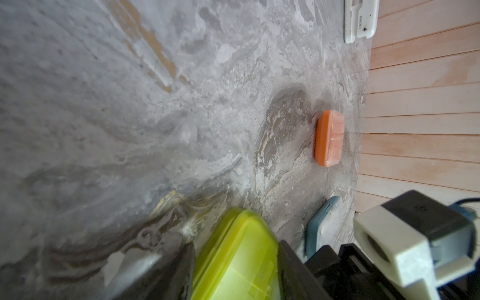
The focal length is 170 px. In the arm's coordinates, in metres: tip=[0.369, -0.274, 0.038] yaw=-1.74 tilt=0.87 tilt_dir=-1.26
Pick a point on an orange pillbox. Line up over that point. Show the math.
Orange pillbox: at (330, 129)
Spot straight below the gripper: (230, 244)
Error right in the picture ≈ 0.171 m
Error up in the picture ≈ 0.064 m
Picture right, in the arm's axes = (cos(yaw), sin(yaw)) = (cos(-1.74), sin(-1.74)) = (-0.168, -0.986)
Picture up, in the arm's axes = (-sin(yaw), cos(yaw)) = (0.986, -0.168)
Move = error right × picture right + error up × picture up = 0.171 × (-0.168, -0.986) + 0.064 × (0.986, -0.168) = (0.034, -0.179) m
Goal = tip + move = (0.369, -0.274) + (0.034, -0.179) = (0.403, -0.453) m
Length of the move = √(0.034² + (-0.179)²) = 0.182 m
Lined up before moving (within 0.02 m)? 0.182 ≥ 0.02, so no
